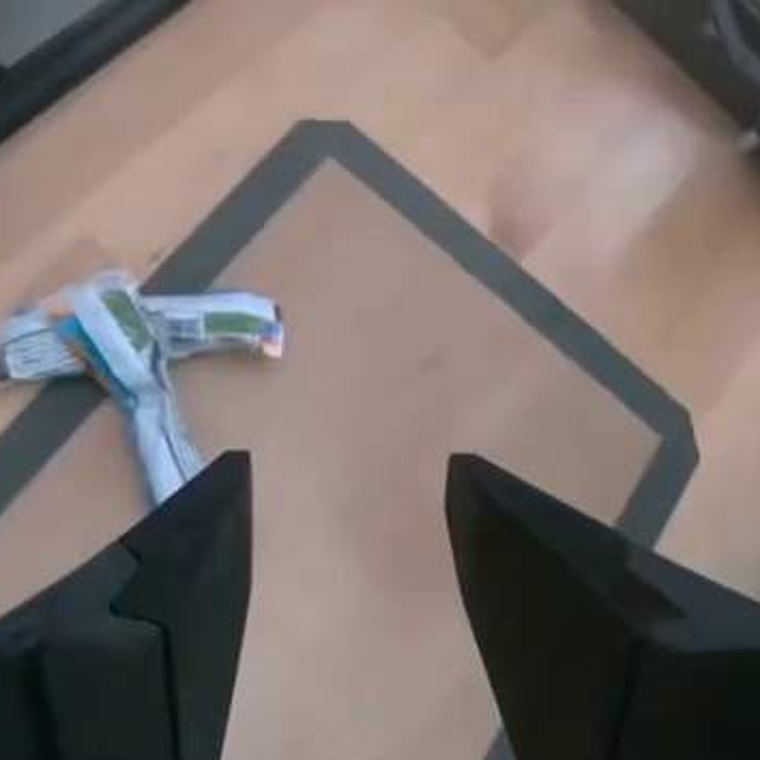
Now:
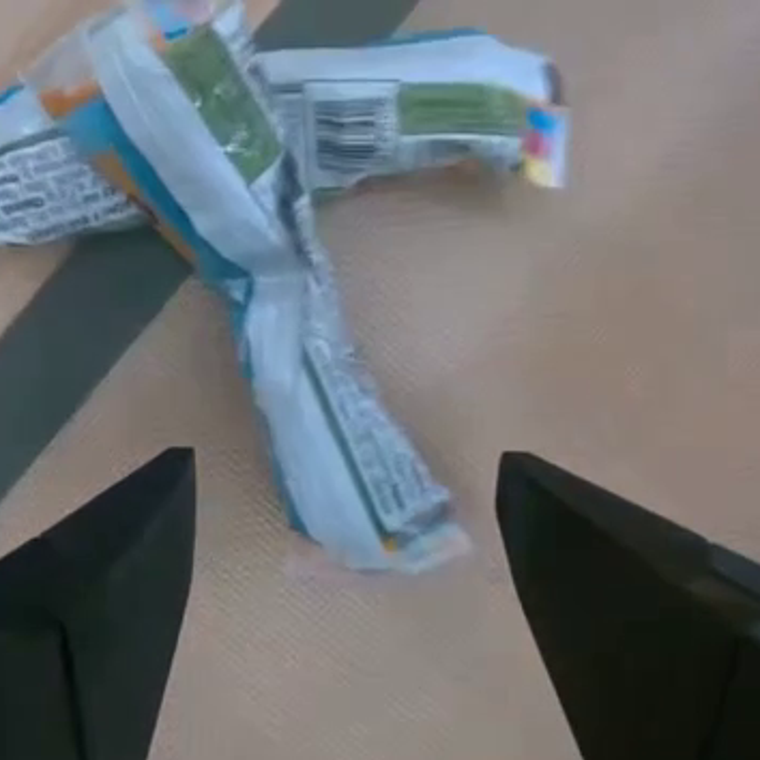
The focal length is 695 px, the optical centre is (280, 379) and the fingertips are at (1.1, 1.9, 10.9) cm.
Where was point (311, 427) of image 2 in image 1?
[165, 460]
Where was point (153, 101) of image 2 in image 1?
[97, 318]
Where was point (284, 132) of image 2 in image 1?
[153, 331]
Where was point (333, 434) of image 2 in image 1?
[175, 464]
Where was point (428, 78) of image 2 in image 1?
[218, 310]
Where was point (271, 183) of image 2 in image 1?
[148, 353]
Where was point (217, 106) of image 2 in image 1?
[125, 320]
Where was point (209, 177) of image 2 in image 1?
[120, 349]
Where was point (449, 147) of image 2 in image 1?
[228, 339]
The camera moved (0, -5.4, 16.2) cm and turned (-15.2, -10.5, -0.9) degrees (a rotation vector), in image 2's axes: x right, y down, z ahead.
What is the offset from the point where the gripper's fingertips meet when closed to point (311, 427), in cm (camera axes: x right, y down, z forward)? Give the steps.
Same point in image 1: (165, 460)
Lens distortion: small
Without the rotation = (165, 460) rotated by (15.2, 10.5, 0.9) degrees = (294, 273)
Disparity in y = 273 - 427 = -154 px
Pixels from centre = 273 - 379 = -106 px
Depth = (focal length * move down - pixels from centre * move ahead) / disparity = (695 * (-5.4) - (-106) * 16.2) / (-154) = (-3753 - (-1717.2)) / (-154) = -2035.8 / (-154) = 13.2 cm
Right of the camera = (x - centre x) * depth / focal length = (311 - 280) * 13.2 / 695 = 0.6 cm
Down from the camera = (y - centre y) * depth / focal length = (427 - 379) * 13.2 / 695 = 0.9 cm
Offset = (right, down, depth) - fingertips = (0.6, 0.9, 13.2) - (1.1, 1.9, 10.9) = (-0.5, -1.0, 2.3) cm
If I closed now, would that point be between the fingertips? no
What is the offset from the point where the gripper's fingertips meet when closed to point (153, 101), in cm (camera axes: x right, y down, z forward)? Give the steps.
Same point in image 1: (97, 318)
Lens distortion: small
Without the rotation = (97, 318) rotated by (15.2, 10.5, 0.9) degrees = (225, 126)
Disparity in x = 225 - 153 = 72 px
Pixels from centre = 225 - 280 = -55 px
Depth = (focal length * move right - pixels from centre * move ahead) / disparity = (695 * 0 - (-55) * 16.2) / 72 = (0 - (-891)) / 72 = 891 / 72 = 12.4 cm
Right of the camera = (x - centre x) * depth / focal length = (153 - 280) * 12.4 / 695 = -2.3 cm
Down from the camera = (y - centre y) * depth / focal length = (101 - 379) * 12.4 / 695 = -5.0 cm
Offset = (right, down, depth) - fingertips = (-2.3, -5.0, 12.4) - (1.1, 1.9, 10.9) = (-3.4, -6.9, 1.5) cm
If I closed now, would that point be between the fingertips? no
